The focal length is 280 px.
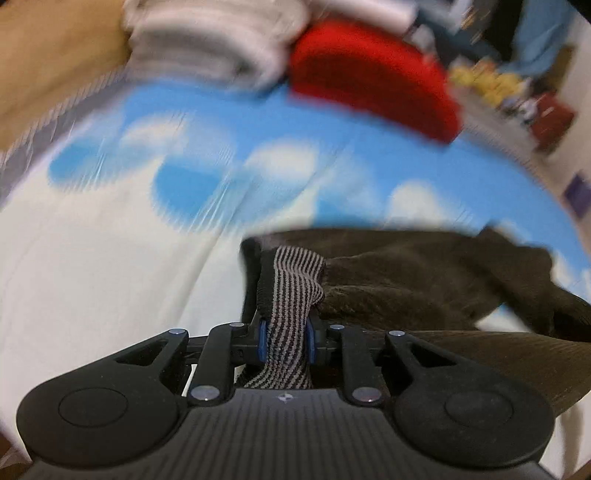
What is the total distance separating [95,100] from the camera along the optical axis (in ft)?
1.945

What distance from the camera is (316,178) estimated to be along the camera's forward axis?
517 millimetres

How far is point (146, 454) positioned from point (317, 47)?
2.698ft

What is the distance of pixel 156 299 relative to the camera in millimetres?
306

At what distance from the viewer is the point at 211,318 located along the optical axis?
1.013ft

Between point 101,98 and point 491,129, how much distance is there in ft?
5.665

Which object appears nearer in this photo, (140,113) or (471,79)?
(140,113)

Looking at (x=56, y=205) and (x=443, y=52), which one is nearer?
(x=56, y=205)

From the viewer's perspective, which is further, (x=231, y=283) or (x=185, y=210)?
(x=185, y=210)

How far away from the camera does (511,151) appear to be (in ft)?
3.547

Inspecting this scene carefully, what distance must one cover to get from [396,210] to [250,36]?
2.041 ft

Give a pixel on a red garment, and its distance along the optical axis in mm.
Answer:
[369, 78], 640 mm

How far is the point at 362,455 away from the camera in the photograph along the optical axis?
4.0 cm

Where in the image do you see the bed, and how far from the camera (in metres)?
(111, 281), 0.306 metres

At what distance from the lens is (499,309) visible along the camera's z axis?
1.287 ft

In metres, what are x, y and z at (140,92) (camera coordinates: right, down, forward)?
(-0.453, -0.474, 0.652)

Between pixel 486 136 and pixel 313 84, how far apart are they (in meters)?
1.063

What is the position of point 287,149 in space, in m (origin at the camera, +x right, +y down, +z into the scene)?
(-0.002, -0.209, 0.565)

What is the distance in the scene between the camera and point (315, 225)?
43.6 cm
